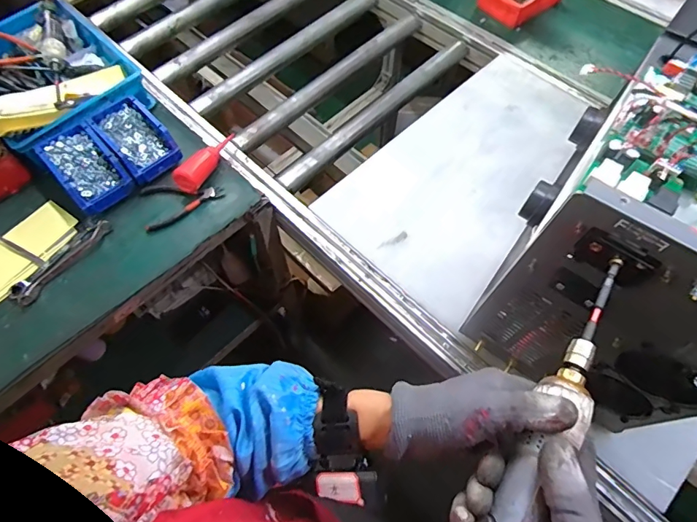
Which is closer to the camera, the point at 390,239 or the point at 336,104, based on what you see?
the point at 390,239

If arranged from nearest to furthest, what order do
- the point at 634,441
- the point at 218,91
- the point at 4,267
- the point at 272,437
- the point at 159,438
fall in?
1. the point at 159,438
2. the point at 272,437
3. the point at 634,441
4. the point at 4,267
5. the point at 218,91

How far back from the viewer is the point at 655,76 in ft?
1.90

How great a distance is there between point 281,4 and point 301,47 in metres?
0.17

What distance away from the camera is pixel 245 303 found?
1.19 meters

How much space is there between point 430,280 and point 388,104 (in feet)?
1.44

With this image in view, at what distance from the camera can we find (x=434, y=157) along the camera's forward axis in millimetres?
893

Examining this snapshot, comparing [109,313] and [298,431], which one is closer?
[298,431]

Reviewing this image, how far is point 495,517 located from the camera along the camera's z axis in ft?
1.00

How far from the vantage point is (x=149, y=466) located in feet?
0.95

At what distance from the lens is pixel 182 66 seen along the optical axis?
1.02m

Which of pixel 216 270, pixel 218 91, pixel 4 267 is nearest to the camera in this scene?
pixel 4 267

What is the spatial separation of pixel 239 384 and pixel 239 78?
83.8 cm

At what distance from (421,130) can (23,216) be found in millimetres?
760

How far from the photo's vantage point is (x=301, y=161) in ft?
2.98

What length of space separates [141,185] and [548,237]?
2.260ft

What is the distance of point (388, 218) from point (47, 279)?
1.941ft

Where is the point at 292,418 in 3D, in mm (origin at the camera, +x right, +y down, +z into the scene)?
(-46, 127, 357)

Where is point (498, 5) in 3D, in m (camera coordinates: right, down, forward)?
(0.351, -0.600, 1.053)

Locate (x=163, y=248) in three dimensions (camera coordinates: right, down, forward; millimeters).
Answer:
(-322, -22, 759)

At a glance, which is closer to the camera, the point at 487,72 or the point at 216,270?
the point at 487,72

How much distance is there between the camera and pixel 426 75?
1026 millimetres

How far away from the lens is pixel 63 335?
682mm
